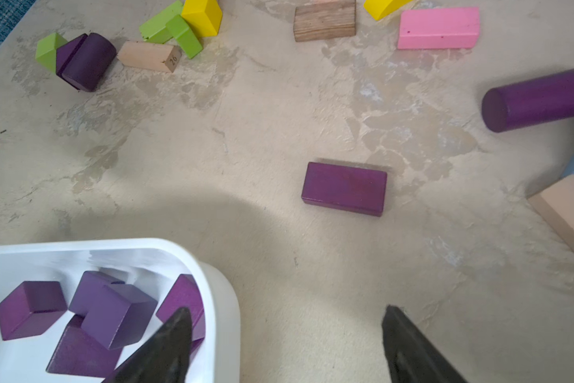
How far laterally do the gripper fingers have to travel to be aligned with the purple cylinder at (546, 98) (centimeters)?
16.6 centimeters to the right

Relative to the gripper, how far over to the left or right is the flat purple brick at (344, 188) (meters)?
0.040 meters to the right

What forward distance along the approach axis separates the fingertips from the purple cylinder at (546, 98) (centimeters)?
11.4 centimeters

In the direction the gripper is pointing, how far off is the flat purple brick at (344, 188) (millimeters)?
110 millimeters

